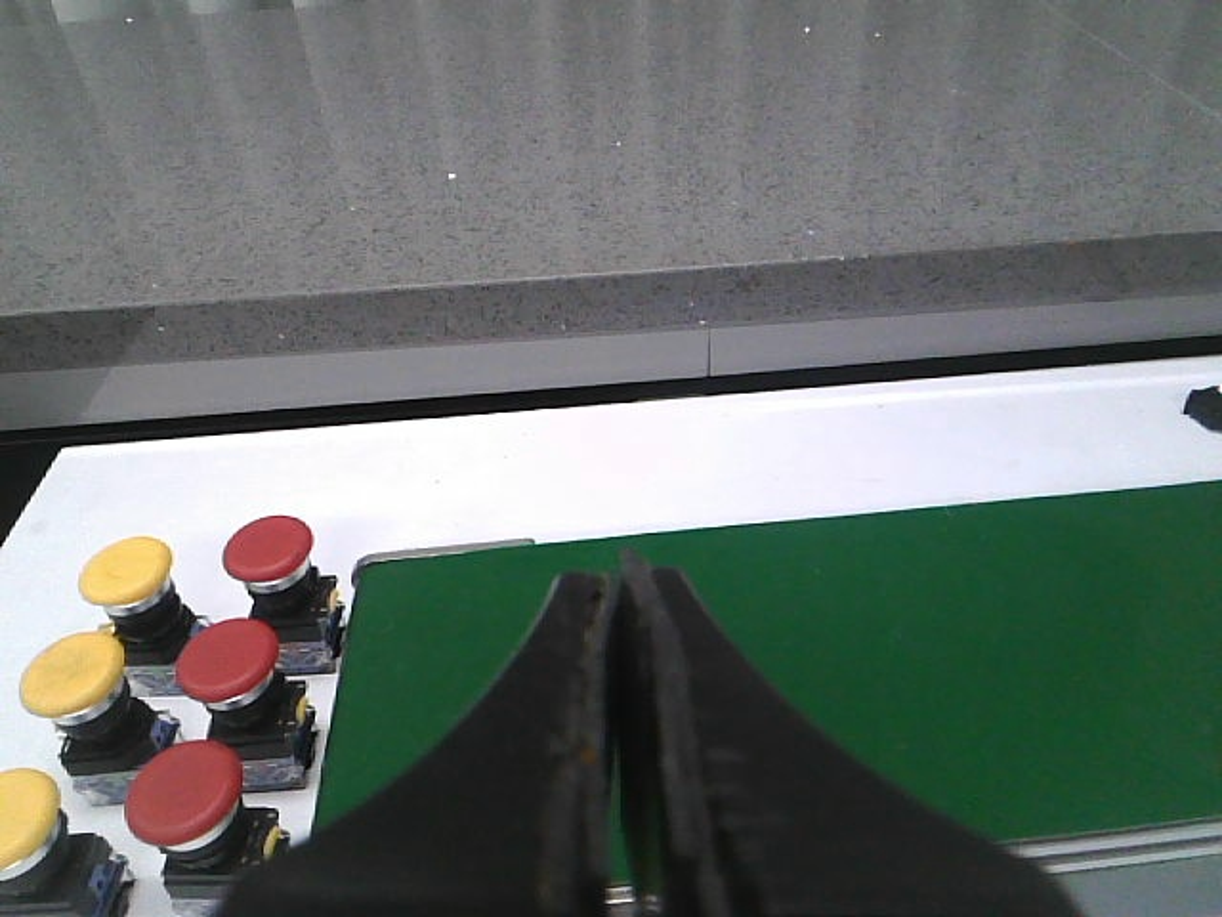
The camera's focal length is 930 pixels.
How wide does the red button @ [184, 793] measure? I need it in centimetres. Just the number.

3.8

